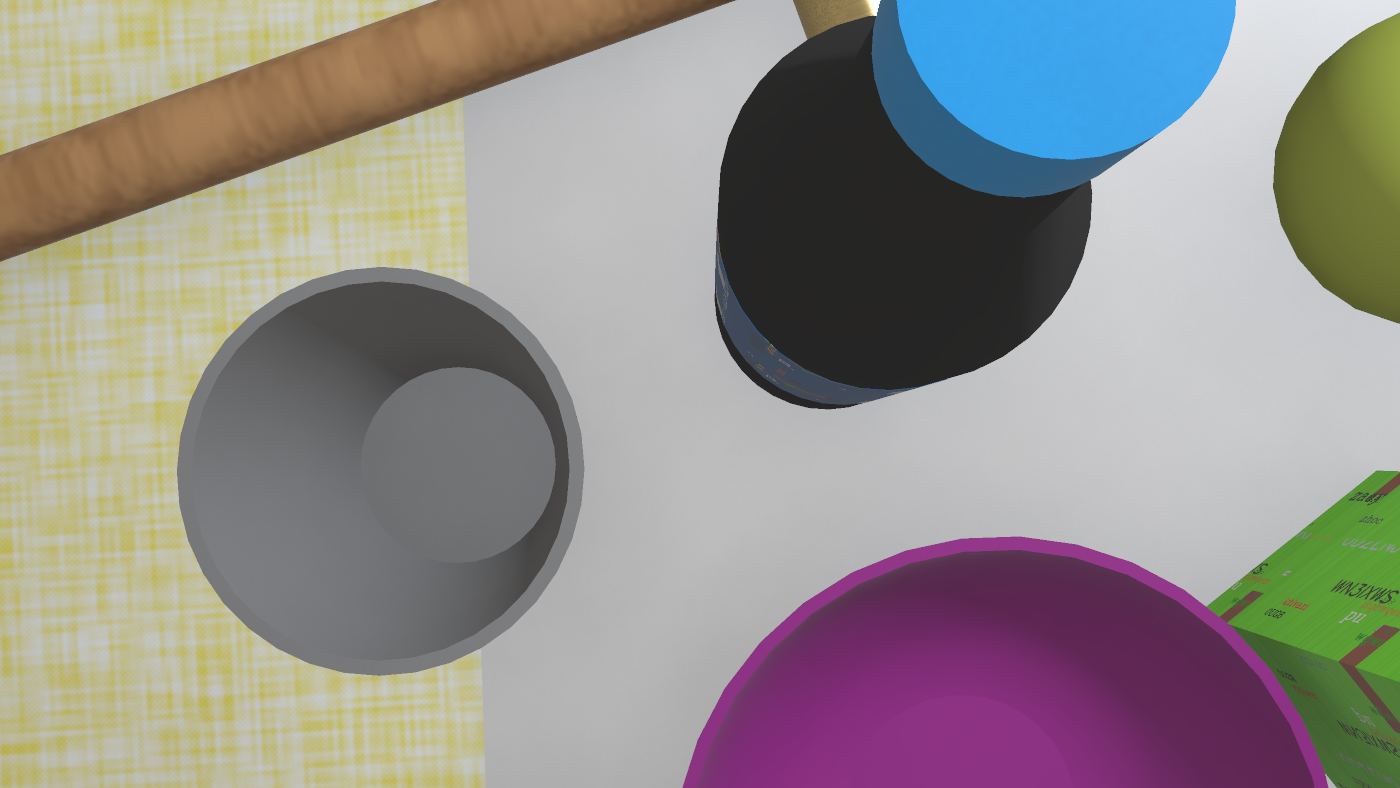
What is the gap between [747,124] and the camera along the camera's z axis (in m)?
0.20

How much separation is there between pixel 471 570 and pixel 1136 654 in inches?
6.59

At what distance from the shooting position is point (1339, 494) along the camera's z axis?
0.34 m

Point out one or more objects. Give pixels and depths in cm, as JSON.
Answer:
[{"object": "bottle", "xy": [935, 181], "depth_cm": 13.5}]

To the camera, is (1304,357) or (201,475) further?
(1304,357)

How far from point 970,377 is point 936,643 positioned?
71 mm

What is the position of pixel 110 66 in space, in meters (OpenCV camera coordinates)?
(-0.161, -0.089, 0.350)

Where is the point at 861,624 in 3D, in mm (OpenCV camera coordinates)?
(40, 57, 319)

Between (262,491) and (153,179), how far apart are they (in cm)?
9.4

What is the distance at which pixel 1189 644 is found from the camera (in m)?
0.30

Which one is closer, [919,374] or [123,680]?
[919,374]

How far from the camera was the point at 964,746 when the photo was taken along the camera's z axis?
335 mm

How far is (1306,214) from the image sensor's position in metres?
0.30

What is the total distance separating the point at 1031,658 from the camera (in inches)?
13.06

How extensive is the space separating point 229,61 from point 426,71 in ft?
0.21

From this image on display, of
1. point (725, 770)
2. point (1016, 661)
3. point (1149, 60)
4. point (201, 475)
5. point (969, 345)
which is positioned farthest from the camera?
point (1016, 661)

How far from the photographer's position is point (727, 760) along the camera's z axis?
0.31m

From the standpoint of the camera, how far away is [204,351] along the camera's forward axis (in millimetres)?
346
